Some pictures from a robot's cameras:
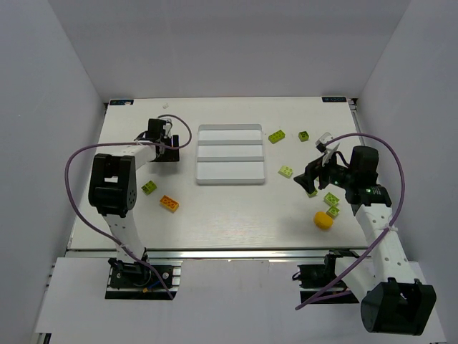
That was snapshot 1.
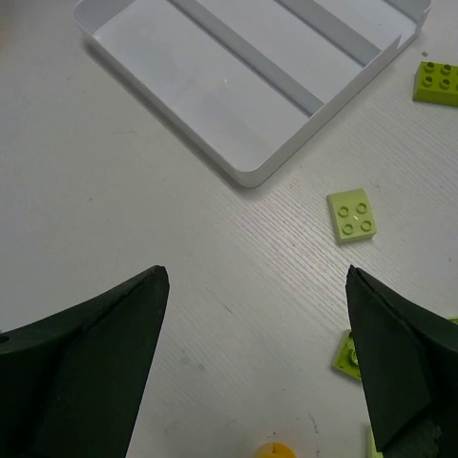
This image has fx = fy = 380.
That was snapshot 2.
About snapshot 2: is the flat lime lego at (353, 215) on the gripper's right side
yes
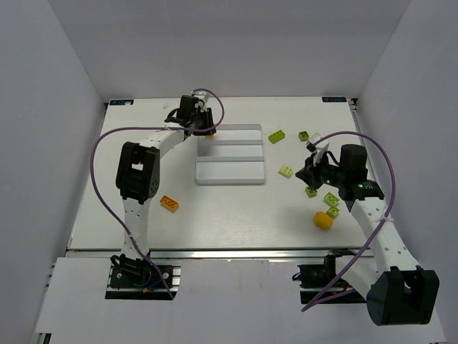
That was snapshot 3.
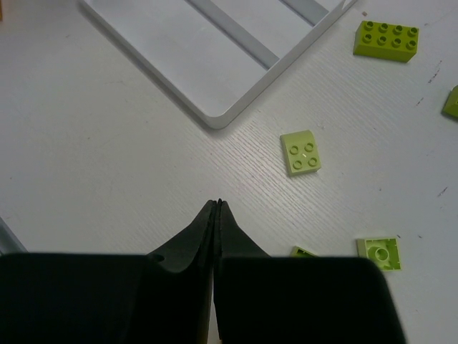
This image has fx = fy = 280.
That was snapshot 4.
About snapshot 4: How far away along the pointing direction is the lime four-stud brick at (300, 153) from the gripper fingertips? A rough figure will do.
12 cm
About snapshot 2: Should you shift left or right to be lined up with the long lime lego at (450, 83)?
right
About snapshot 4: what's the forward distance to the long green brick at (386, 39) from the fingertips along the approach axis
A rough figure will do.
23 cm
